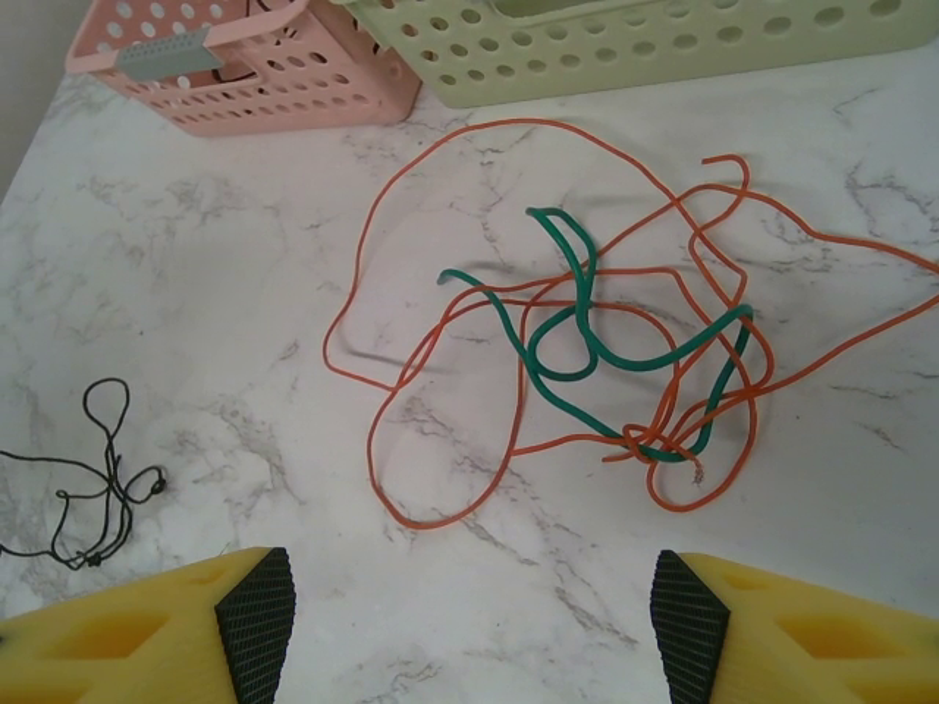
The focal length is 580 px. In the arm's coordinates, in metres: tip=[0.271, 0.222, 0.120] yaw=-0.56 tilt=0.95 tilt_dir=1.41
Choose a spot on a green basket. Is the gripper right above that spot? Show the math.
Green basket: pixel (616, 44)
Spot straight below the gripper: (639, 587)
Gap right in the picture: about 0.021 m (as if seen from straight overhead; perspective puts the point's pixel left of the landing spot)
Gap up in the picture: about 0.188 m
Picture right, in the arm's axes = (cos(yaw), sin(yaw)) = (cos(-0.56), sin(-0.56)) = (0.847, -0.531)
Picture up, in the arm's axes = (-sin(yaw), cos(yaw)) = (0.531, 0.847)
Move = gap right * picture right + gap up * picture up = 0.021 * (0.847, -0.531) + 0.188 * (0.531, 0.847) = (0.118, 0.148) m
Target = tip + move = (0.271, 0.222) + (0.118, 0.148) = (0.389, 0.370) m
Length of the move = sqrt(0.118^2 + 0.148^2) = 0.189 m
Lined up (within 0.02 m)? 0.189 >= 0.02, so no
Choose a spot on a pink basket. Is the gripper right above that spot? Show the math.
Pink basket: pixel (250, 88)
Spot straight below the gripper: (639, 587)
Gap right in the picture: about -0.166 m
Gap up in the picture: about 0.245 m
Picture right, in the arm's axes = (cos(yaw), sin(yaw)) = (cos(-0.56), sin(-0.56)) = (0.847, -0.531)
Picture up, in the arm's axes = (-sin(yaw), cos(yaw)) = (0.531, 0.847)
Move = gap right * picture right + gap up * picture up = -0.166 * (0.847, -0.531) + 0.245 * (0.531, 0.847) = (-0.011, 0.296) m
Target = tip + move = (0.271, 0.222) + (-0.011, 0.296) = (0.260, 0.518) m
Length of the move = sqrt((-0.011)^2 + 0.296^2) = 0.296 m
Lined up (within 0.02 m)? 0.296 >= 0.02, so no
